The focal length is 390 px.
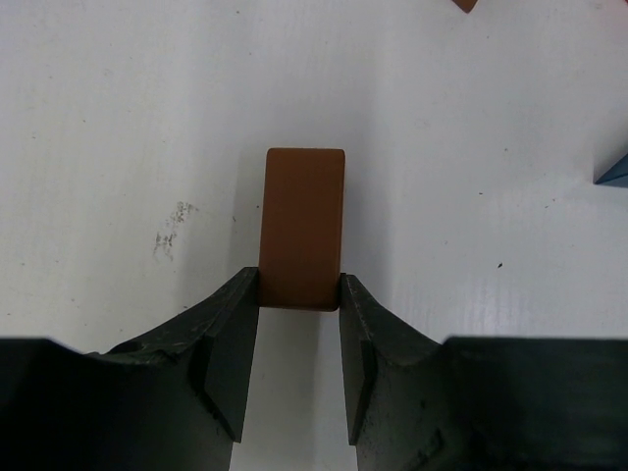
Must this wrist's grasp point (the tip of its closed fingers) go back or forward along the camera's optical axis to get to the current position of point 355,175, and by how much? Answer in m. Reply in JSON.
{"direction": "forward", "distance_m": 0.025}

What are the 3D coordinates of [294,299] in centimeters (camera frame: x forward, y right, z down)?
(13.8, -0.7, 2.2)

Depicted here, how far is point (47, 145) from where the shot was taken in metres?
0.171

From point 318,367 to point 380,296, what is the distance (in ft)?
0.133

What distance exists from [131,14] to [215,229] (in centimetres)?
10.9

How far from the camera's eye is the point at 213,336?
0.084 metres

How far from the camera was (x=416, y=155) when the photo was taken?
176 mm

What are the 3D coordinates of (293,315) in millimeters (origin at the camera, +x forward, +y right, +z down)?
(167, -9, 33)

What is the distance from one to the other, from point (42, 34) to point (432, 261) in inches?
8.10

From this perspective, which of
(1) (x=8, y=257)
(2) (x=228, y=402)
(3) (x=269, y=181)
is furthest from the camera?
(1) (x=8, y=257)

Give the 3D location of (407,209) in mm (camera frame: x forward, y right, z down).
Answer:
(174, 42, -13)

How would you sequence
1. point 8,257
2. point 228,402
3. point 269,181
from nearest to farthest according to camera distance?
point 228,402
point 269,181
point 8,257

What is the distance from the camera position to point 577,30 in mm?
185

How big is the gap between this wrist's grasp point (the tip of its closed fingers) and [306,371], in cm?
4.3

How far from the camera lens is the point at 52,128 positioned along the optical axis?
6.75 inches

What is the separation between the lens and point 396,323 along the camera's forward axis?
94mm

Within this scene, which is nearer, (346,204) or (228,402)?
(228,402)

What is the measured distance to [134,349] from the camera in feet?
0.238

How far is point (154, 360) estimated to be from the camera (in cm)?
6.2

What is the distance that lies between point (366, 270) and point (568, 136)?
115mm

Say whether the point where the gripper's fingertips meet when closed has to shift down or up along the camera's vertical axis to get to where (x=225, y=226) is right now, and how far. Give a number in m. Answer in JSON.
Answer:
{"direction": "up", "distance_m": 0.022}

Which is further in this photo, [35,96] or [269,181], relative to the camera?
[35,96]

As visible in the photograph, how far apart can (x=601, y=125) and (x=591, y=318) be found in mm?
91

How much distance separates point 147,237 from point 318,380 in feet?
0.317

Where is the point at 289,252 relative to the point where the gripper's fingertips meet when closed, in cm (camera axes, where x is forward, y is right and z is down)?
(-1.0, -0.3, -1.2)

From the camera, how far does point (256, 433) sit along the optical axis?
162 millimetres

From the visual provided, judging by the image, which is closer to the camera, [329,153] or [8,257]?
[329,153]
